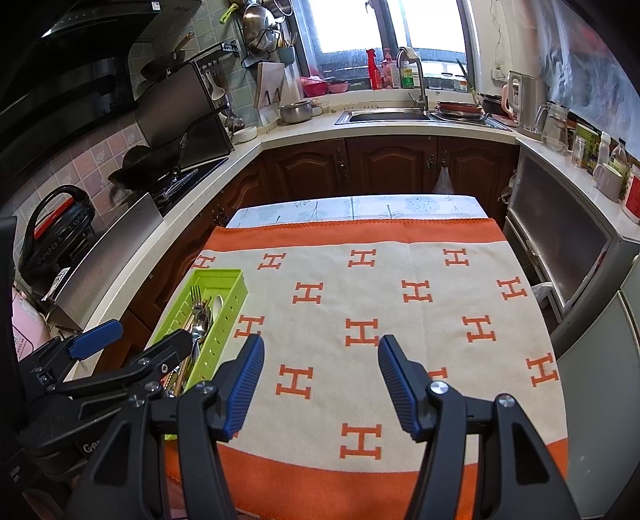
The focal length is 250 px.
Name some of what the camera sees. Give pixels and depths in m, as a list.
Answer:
- tray (224, 280): 0.423 m

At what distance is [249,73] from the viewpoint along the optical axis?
2.584ft

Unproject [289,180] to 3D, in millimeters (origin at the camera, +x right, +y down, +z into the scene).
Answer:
(-140, -416, 1009)

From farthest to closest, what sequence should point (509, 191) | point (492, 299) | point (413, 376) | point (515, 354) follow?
1. point (509, 191)
2. point (492, 299)
3. point (515, 354)
4. point (413, 376)

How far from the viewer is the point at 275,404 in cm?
27.3

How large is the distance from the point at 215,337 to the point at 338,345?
178 millimetres

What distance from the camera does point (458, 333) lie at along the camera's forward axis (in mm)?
292

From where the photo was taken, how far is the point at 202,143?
813 mm

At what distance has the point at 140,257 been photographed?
422 mm

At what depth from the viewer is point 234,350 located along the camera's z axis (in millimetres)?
341

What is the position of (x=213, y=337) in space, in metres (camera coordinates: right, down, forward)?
(-0.155, 0.090, 0.322)

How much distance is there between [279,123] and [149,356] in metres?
1.323

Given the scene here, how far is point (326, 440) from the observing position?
0.232m

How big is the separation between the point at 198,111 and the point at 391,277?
2.999ft

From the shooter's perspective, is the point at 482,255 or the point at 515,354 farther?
the point at 482,255

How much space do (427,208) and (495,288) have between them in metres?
0.264

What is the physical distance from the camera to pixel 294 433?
0.243m

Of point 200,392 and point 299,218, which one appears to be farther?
point 299,218
